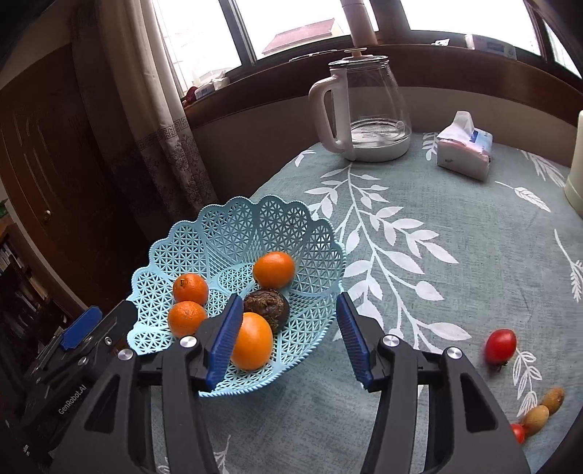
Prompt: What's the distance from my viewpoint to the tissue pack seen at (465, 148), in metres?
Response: ~0.246 metres

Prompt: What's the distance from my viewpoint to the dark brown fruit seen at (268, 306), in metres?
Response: ~0.187 metres

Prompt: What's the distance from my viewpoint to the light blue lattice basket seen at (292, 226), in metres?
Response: ~0.248 metres

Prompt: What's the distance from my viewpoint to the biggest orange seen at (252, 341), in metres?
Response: ~0.147 metres

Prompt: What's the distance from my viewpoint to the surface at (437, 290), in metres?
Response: ~0.172 metres

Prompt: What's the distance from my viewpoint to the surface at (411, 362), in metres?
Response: ~0.062 metres

